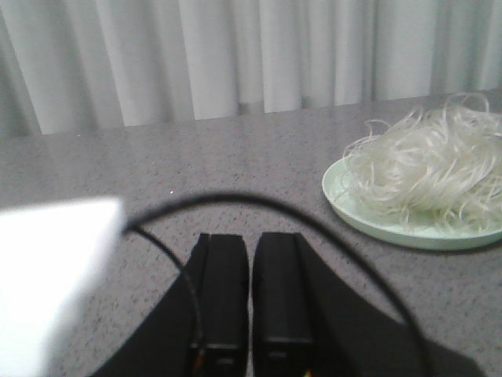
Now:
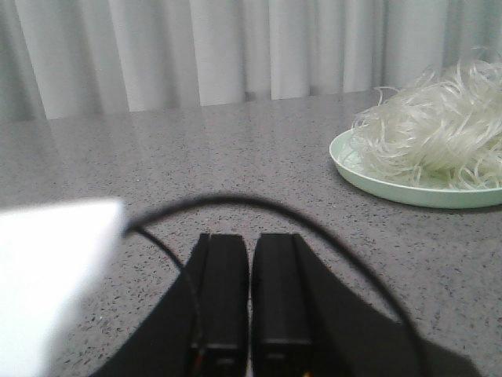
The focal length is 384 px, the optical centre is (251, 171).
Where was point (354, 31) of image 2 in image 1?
[345, 47]
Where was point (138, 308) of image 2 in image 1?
hidden
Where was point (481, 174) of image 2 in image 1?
[465, 215]
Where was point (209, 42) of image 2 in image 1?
[202, 59]
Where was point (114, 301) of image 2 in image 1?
hidden
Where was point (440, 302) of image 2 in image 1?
hidden
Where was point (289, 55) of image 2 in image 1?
[282, 70]
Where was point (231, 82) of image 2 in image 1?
[225, 96]
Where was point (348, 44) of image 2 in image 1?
[339, 59]
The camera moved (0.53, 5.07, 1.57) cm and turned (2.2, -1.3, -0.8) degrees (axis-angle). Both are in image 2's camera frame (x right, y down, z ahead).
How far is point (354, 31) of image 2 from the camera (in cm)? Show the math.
In image 1: (345, 47)
Lens distortion: small
Without the rotation = (345, 47) rotated by (-2.2, 1.3, 0.8) degrees = (355, 64)
Shift in y = 64 − 31 = 33 px
Pixels from centre = 64 − 171 = -107 px
Depth = (focal length × move down − pixels from centre × move ahead) ÷ shift = (384 × 5.07 − (-107) × 1.57) ÷ 33 = (1946.88 − (-167.99)) ÷ 33 = 2114.87 ÷ 33 = 64.1 cm
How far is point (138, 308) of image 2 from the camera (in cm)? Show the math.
In image 1: hidden, so can't triangulate
Estimated depth ≈ 22.9 cm
